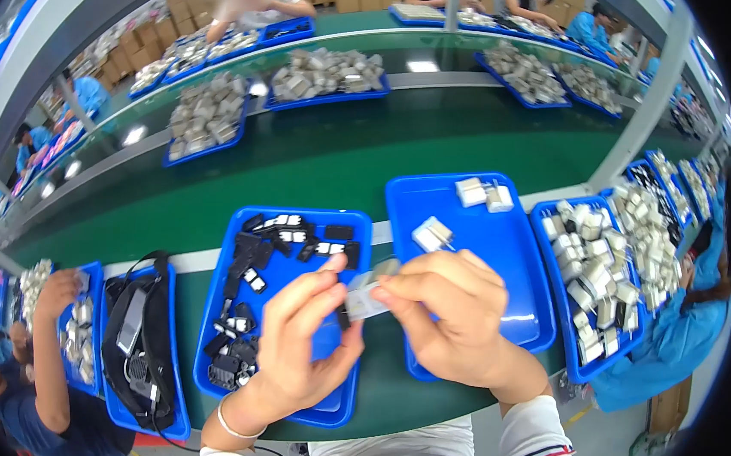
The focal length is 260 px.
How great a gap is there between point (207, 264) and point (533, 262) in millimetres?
567

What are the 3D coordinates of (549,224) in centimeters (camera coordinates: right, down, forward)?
(33.2, -0.3, 38.8)

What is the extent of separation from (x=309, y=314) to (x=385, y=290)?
5.1 cm

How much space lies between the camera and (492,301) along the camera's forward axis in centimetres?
13.3

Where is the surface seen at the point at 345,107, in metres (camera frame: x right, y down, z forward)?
(-0.052, -0.333, 0.677)

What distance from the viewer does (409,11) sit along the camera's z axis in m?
0.922

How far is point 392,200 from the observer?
0.433 metres

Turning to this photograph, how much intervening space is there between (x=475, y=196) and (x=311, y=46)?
0.997m

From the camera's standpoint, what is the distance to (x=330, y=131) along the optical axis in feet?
2.184

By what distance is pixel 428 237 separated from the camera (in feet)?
1.329

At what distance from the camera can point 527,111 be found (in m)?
0.663

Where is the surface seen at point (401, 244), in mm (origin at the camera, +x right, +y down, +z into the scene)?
(55, 25, 402)

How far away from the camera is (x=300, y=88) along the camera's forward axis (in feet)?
1.802

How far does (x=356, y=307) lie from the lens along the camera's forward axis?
0.646 feet

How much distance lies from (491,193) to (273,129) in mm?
550

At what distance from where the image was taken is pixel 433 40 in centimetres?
126.0
